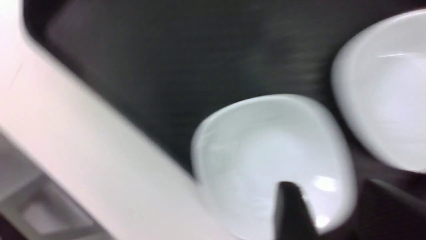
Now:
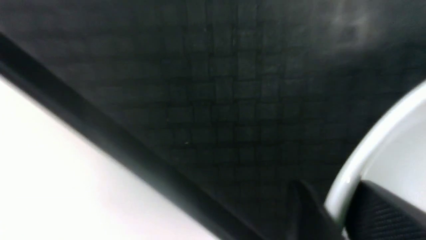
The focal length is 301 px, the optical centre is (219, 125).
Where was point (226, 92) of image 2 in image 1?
[178, 89]
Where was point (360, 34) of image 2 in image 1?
[237, 62]
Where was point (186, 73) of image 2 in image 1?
[159, 80]
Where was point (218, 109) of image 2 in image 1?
[174, 98]
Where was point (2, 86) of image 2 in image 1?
[69, 86]
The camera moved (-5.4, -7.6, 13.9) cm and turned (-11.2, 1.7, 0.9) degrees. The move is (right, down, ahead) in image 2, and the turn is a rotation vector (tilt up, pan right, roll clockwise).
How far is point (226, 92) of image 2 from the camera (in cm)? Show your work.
Match in image 1: (178, 89)
Lens distortion: small
With the camera's turn undone = (178, 89) rotated by (11.2, -1.7, -0.9) degrees = (166, 28)
Disparity in y = 28 - 92 = -64 px
Pixels from centre = 28 - 125 = -97 px
Depth = (focal length × move down - pixels from centre × move ahead) / disparity = (301 × (-7.6) - (-97) × 13.9) / (-64) = (-2287.6 - (-1348.3)) / (-64) = -939.3 / (-64) = 14.7 cm
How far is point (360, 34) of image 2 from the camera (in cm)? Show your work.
Match in image 1: (237, 62)
Lens distortion: small
With the camera's turn undone = (237, 62) rotated by (11.2, -1.7, -0.9) degrees = (227, -3)
Disparity in x = 227 - 360 = -133 px
Pixels from centre = 227 - 219 = 8 px
Depth = (focal length × move right - pixels from centre × move ahead) / disparity = (301 × (-5.4) - 8 × 13.9) / (-133) = (-1625.4 - 111.2) / (-133) = -1736.6 / (-133) = 13.1 cm
